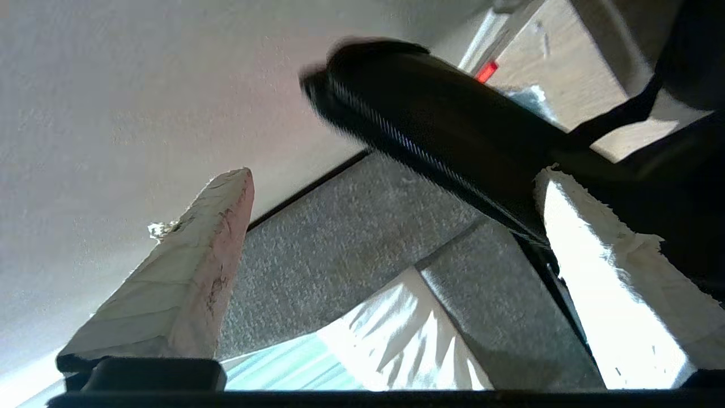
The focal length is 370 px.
### What's the z-distance of the point at x=450, y=370 from the camera (cm)? Round it. Just the number.
81

### What's the z-distance of the point at x=273, y=207 from the camera (cm)? Round it. Just the number.
81

### What's the z-distance of the point at x=205, y=115 from the camera (cm)? Round it. Just the number.
25

### What's the z-distance of the point at x=450, y=219 from the camera (cm)? Round it. Just the number.
77

